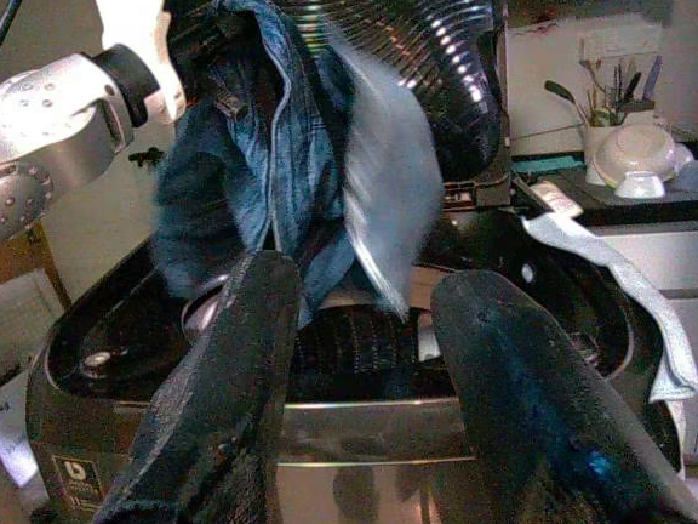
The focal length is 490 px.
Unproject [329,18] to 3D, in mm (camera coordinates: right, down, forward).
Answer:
(-26, -301, 594)

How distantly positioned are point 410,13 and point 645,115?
0.873 m

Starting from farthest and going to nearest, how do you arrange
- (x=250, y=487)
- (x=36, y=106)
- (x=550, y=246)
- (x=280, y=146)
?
(x=550, y=246)
(x=280, y=146)
(x=36, y=106)
(x=250, y=487)

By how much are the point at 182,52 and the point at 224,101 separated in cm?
4.6

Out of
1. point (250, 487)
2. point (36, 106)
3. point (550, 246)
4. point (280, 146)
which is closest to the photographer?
point (250, 487)

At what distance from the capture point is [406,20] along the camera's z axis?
584mm

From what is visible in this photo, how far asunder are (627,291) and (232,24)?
0.362m

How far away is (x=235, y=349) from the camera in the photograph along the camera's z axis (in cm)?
6.8

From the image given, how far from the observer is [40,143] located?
0.229 m

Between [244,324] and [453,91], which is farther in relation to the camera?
[453,91]

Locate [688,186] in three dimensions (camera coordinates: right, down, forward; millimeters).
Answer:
(584, -131, 850)

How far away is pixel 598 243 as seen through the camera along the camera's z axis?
1.520 feet

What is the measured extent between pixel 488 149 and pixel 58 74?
508 millimetres

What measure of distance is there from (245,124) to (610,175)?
0.796 m

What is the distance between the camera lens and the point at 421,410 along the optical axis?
0.350 meters

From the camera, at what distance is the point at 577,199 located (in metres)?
0.896

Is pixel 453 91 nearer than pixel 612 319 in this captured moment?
No

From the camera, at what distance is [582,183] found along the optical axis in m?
0.956

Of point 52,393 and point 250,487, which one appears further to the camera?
point 52,393

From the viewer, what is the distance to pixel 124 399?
396 mm

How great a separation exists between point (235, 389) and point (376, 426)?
1.032 feet

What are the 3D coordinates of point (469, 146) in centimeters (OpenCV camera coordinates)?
(15.4, -14.9, 62.8)

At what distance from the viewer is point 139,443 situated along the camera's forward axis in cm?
6.0
